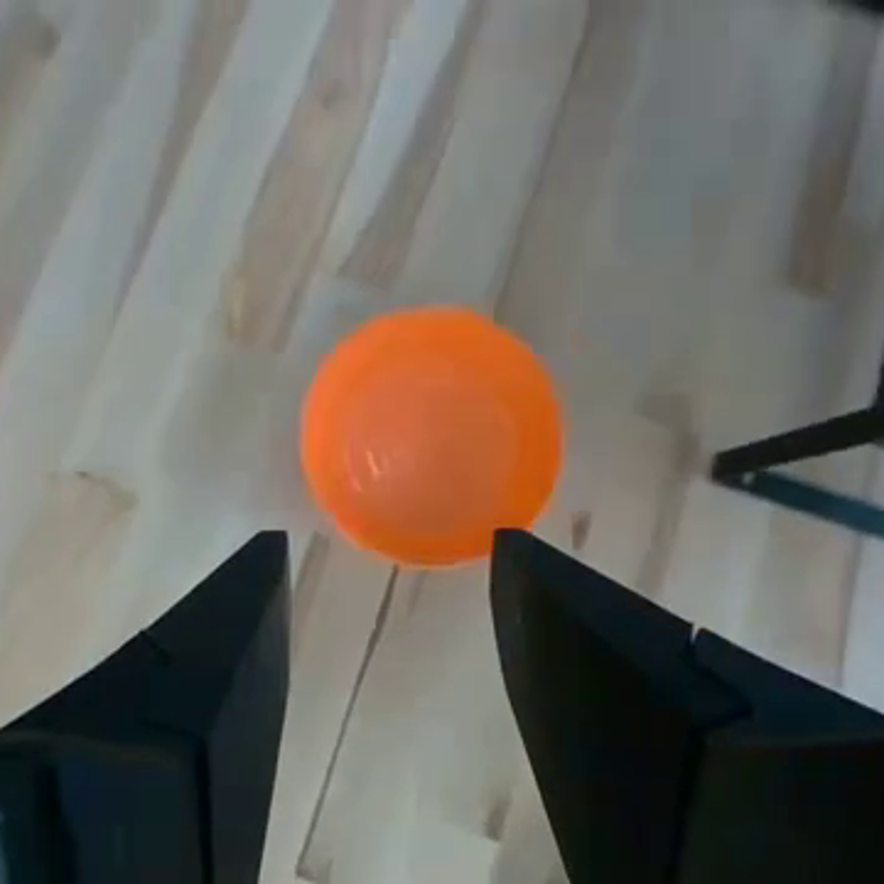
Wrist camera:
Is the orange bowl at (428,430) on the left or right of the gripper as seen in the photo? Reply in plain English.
For the orange bowl, it's right.
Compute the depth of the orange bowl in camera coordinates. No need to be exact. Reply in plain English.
That's 41 centimetres.
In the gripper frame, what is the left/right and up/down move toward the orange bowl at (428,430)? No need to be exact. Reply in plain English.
The gripper should go 4 centimetres right and 8 centimetres down.
